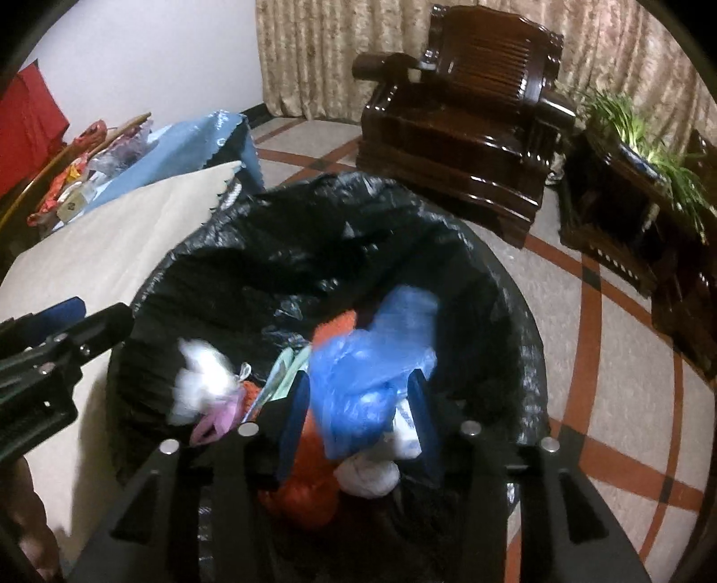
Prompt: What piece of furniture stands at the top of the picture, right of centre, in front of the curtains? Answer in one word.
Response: Armchair

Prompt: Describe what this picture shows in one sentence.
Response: A gripper reaches over a black-lined bin holding crumpled blue, orange and white items, in a room with a tiled floor, dark wooden furniture and patterned curtains.

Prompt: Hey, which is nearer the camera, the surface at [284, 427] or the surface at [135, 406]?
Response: The surface at [284, 427].

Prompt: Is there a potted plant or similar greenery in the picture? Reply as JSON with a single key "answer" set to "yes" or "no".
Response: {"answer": "yes"}

